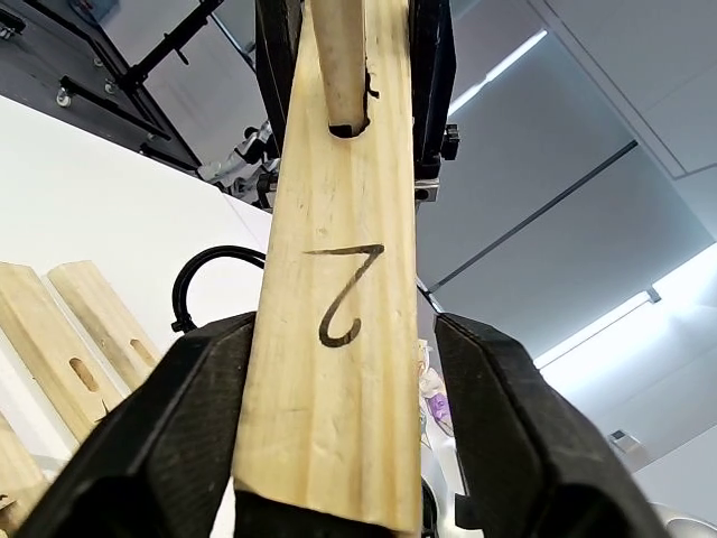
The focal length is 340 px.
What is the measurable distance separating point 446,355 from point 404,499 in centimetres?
3.4

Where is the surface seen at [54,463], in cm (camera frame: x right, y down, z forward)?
(-20.7, 11.6, 22.9)

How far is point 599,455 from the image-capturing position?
0.052 metres

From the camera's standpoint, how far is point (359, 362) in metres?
0.085

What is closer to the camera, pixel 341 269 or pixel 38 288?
pixel 341 269

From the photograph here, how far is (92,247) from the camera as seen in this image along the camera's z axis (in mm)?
383

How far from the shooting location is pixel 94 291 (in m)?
0.319

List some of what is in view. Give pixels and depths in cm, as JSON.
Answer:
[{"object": "pale wooden leg", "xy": [335, 369], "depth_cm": 8.4}]

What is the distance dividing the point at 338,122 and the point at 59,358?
0.282m

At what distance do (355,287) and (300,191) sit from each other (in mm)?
35

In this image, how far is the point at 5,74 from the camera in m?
1.618

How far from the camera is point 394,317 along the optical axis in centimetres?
9.2

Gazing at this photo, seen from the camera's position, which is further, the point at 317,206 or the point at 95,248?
the point at 95,248

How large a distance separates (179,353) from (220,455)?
0.081 ft

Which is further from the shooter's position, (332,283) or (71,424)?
(71,424)

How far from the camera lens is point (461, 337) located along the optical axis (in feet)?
0.261

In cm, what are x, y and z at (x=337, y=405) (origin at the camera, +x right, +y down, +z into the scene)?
(-0.5, 2.6, 8.0)

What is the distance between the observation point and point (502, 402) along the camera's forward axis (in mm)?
62
